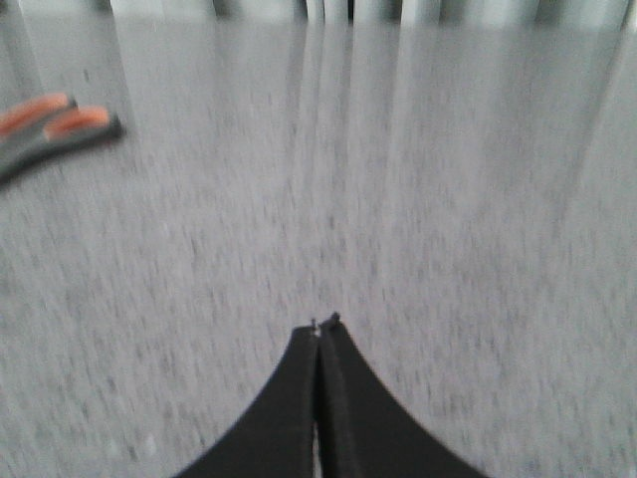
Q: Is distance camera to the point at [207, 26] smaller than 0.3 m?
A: No
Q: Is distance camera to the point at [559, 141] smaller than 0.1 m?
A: No
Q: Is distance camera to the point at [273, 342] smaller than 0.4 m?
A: Yes
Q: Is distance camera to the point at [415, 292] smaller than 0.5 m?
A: Yes
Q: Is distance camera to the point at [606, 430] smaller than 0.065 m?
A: No
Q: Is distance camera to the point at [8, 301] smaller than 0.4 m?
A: Yes
